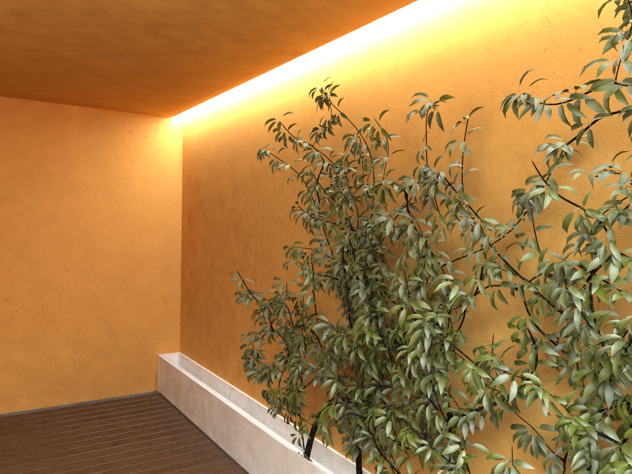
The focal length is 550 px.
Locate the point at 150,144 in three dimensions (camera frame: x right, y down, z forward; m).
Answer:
(-1.78, -1.00, 5.88)

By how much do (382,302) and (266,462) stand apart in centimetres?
178

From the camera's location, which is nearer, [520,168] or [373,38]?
[520,168]

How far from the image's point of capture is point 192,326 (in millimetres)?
5784

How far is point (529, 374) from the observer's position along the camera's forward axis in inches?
80.1

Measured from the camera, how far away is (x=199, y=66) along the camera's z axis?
3987mm

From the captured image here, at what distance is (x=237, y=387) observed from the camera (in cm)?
483

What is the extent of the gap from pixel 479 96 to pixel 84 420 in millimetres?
4487

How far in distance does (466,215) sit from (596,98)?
65 centimetres

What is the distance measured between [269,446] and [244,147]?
2432 mm

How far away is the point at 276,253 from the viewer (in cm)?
423

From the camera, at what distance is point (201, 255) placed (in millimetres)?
5579

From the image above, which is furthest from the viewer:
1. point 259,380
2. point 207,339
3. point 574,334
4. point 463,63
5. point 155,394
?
point 155,394

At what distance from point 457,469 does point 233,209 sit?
10.5 feet

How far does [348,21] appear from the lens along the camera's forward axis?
3.04 meters

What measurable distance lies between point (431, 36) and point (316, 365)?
5.94 ft

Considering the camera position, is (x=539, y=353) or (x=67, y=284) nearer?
(x=539, y=353)

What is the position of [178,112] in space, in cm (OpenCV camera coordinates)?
(-143, -130, 569)

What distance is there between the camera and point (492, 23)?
2507 millimetres

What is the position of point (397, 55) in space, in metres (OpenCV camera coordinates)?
(0.46, -1.01, 3.05)

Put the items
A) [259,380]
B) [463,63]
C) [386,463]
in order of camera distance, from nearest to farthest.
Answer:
[463,63], [386,463], [259,380]

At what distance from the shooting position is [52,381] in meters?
5.43

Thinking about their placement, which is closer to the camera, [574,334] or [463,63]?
[574,334]
